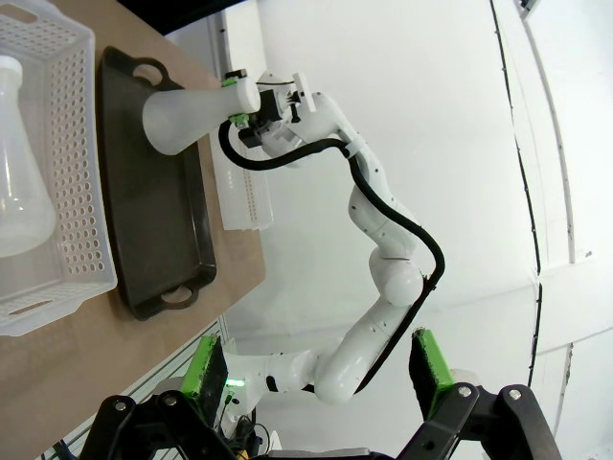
Compare the depth of the spot at (x=126, y=126) and the spot at (x=461, y=105); which is closer to the camera? Answer: The spot at (x=126, y=126), by the look of it.
is the spot at (x=221, y=121) nearer to camera compared to the spot at (x=508, y=92)
(Y/N) Answer: Y
Depth reading at the spot at (x=244, y=310)? Answer: I'd estimate 1.88 m.
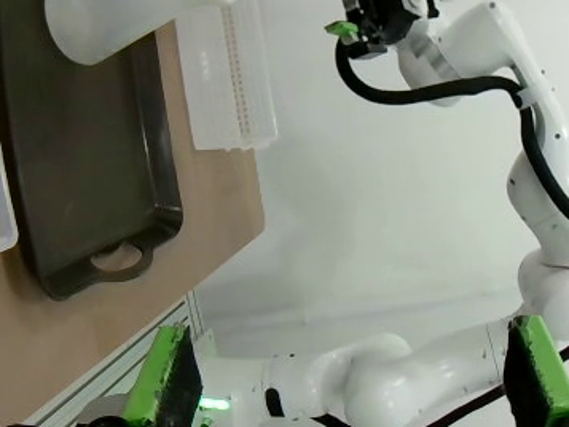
Compare the depth of the spot at (x=212, y=211) and the spot at (x=313, y=27); which is closer to the camera? Answer: The spot at (x=212, y=211), by the look of it.
is the spot at (x=184, y=362) nearer to camera compared to the spot at (x=51, y=97)
(Y/N) Answer: Y
Depth reading at the spot at (x=448, y=137)? Answer: I'd estimate 1.70 m.
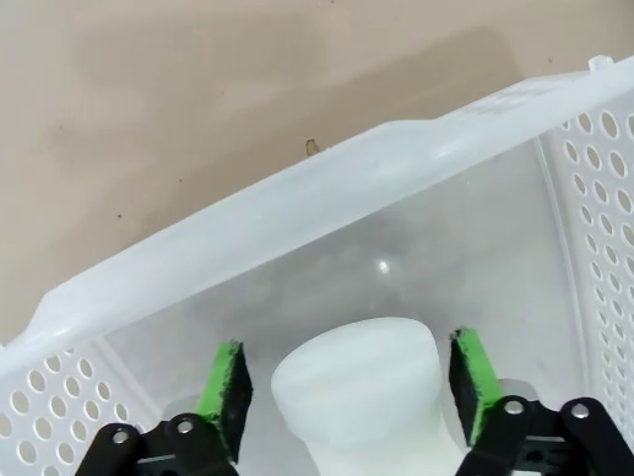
Compare the depth of the spot at (x=27, y=385) and the spot at (x=87, y=465); which is closer to the camera? Answer: The spot at (x=87, y=465), by the look of it.
is the spot at (x=399, y=27) nearer to camera compared to the spot at (x=337, y=270)
(Y/N) Answer: Y
Depth reading at the spot at (x=5, y=325)? Answer: I'd estimate 0.16 m.
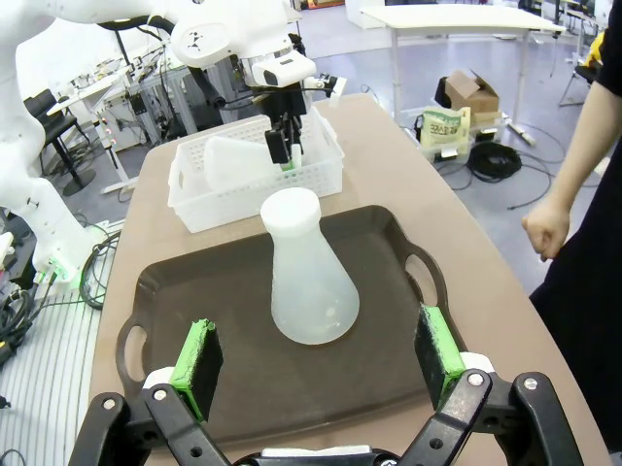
Compare the depth of the spot at (x=466, y=414) and the spot at (x=515, y=73); which is closer to the camera? Answer: The spot at (x=466, y=414), by the look of it.
is the spot at (x=122, y=115) nearer to camera compared to the spot at (x=39, y=338)
(Y/N) Answer: N
Depth reading at the spot at (x=388, y=302)? Answer: I'd estimate 0.42 m.
